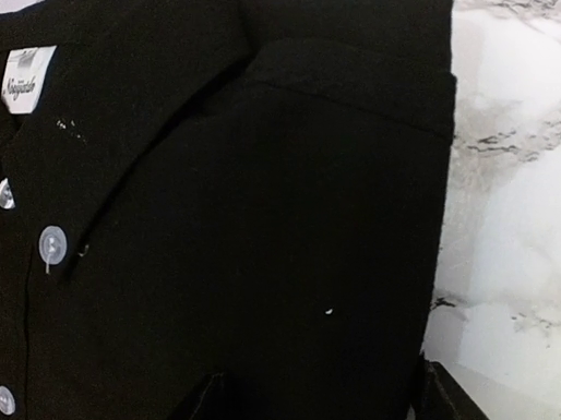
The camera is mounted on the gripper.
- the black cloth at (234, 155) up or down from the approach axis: up
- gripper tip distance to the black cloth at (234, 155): 67 mm
